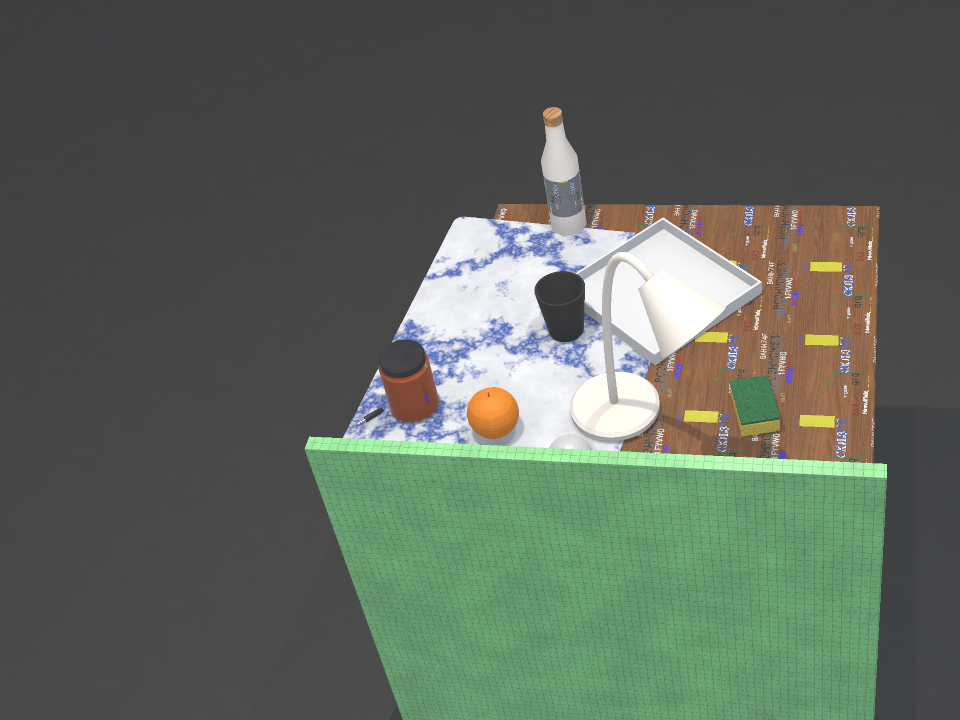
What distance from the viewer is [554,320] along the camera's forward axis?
227.2 cm

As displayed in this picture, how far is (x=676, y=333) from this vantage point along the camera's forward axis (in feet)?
6.150

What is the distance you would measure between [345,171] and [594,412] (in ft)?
5.943

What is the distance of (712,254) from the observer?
7.789ft

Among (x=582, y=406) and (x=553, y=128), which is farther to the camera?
(x=553, y=128)

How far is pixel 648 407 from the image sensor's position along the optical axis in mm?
2161

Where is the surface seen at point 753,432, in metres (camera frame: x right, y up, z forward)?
(0.391, -0.104, 2.113)

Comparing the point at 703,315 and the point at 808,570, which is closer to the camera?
the point at 808,570

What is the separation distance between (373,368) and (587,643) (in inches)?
56.99

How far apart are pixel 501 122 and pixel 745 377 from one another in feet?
5.942

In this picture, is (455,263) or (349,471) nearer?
(349,471)

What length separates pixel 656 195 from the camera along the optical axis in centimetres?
354.8

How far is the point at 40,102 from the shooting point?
4.286 m

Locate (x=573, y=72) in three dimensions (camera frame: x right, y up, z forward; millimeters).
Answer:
(251, 771, 3967)

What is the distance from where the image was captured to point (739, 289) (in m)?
2.328

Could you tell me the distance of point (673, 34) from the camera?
13.186 ft

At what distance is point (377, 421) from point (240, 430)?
1023 mm
